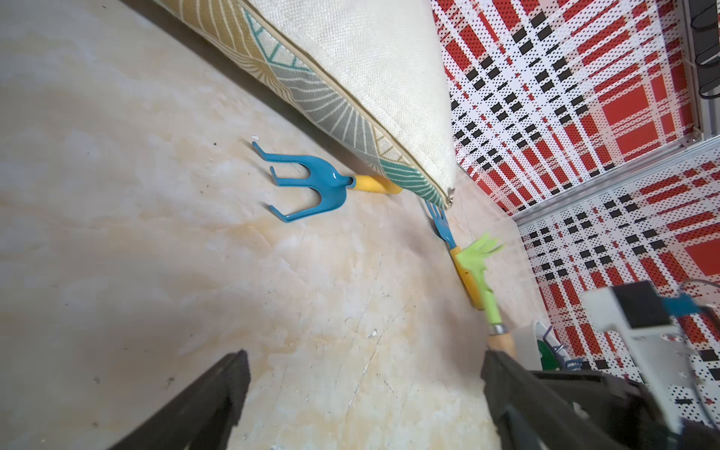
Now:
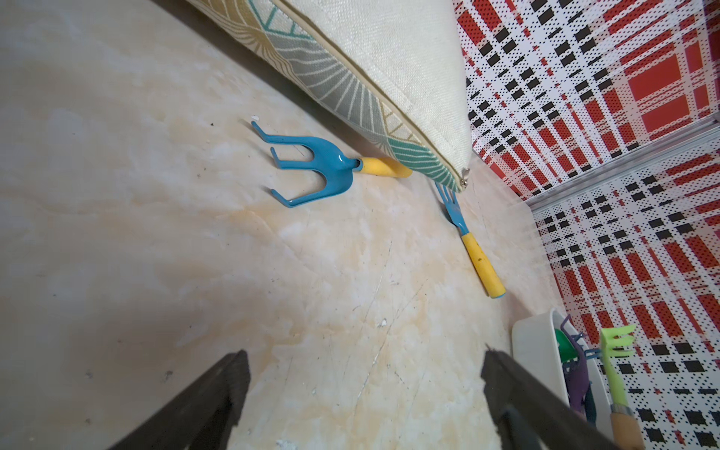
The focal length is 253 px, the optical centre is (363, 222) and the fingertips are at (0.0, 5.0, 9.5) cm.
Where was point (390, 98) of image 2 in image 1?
[382, 124]
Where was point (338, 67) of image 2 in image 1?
[334, 96]
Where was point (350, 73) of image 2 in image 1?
[345, 101]
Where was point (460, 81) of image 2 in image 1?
[445, 109]
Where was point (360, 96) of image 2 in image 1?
[354, 122]
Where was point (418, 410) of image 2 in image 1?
[407, 418]
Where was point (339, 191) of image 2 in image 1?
[334, 207]
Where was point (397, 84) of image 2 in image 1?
[388, 111]
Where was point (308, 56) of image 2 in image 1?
[307, 85]
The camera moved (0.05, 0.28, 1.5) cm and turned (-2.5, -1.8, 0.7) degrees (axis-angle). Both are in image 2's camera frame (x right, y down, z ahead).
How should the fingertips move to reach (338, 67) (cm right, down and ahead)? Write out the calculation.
In image 1: (334, 96)
Lens distortion: small, but non-square pixels can throw off triangulation
Depth by eye ≈ 19.5 cm
Right of the camera ≈ -2.0 cm
Down from the camera ≈ -11.2 cm
From the fingertips = (right, down, depth) - fingertips = (-2.0, -11.2, 19.5) - (0.0, 5.0, 9.5) = (-2.0, -16.2, 10.0) cm
Between the fingers? no
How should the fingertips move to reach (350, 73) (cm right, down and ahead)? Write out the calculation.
In image 1: (345, 101)
Lens distortion: small, but non-square pixels can throw off triangulation
Depth by eye ≈ 19.8 cm
Right of the camera ≈ -1.0 cm
Down from the camera ≈ -10.9 cm
From the fingertips = (right, down, depth) - fingertips = (-1.0, -10.9, 19.8) - (0.0, 5.0, 9.5) = (-1.0, -15.9, 10.3) cm
Between the fingers? no
